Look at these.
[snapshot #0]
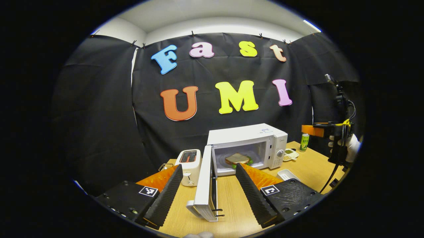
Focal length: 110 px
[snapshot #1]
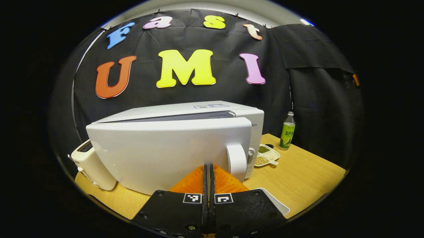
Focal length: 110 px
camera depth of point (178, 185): 8.4 cm.
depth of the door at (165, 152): 12.0 cm.
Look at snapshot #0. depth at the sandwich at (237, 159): 53.2 cm.
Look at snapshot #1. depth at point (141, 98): 46.5 cm.
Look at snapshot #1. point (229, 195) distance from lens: 6.3 cm.
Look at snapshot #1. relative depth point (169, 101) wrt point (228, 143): 39.8 cm.
